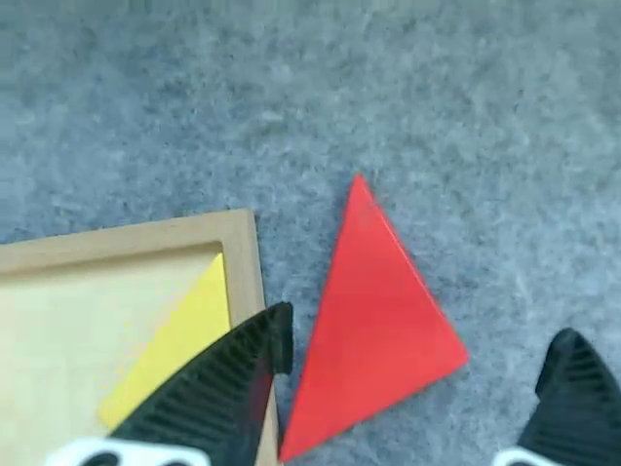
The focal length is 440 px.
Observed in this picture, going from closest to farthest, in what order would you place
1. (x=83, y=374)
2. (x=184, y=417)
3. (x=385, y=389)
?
(x=184, y=417) → (x=385, y=389) → (x=83, y=374)

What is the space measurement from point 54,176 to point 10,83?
44 mm

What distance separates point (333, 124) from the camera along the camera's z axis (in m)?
0.153

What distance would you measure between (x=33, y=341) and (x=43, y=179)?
0.196 ft

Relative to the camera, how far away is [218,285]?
145 mm

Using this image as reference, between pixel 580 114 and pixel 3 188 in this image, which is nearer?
pixel 580 114

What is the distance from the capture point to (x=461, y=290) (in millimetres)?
142

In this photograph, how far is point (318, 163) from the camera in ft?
0.500

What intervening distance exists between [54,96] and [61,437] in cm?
12.6

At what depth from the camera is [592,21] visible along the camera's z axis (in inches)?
5.59

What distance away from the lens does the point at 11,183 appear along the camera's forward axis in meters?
0.171

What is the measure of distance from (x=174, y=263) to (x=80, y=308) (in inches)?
1.52

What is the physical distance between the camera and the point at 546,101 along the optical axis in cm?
14.2

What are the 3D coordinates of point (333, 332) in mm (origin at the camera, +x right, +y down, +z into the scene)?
(7, 32, 139)

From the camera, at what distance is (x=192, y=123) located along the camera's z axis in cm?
16.1

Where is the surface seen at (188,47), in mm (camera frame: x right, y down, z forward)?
(-45, -69, 164)

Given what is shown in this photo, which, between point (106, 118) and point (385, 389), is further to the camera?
point (106, 118)

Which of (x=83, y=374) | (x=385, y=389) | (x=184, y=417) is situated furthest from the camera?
(x=83, y=374)

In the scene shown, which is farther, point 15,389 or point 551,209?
point 15,389

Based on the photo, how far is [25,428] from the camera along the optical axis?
6.29 inches

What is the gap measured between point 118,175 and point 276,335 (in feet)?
0.313

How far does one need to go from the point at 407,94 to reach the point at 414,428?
0.111 m

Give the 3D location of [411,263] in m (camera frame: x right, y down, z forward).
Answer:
(0.032, 0.010, 0.138)
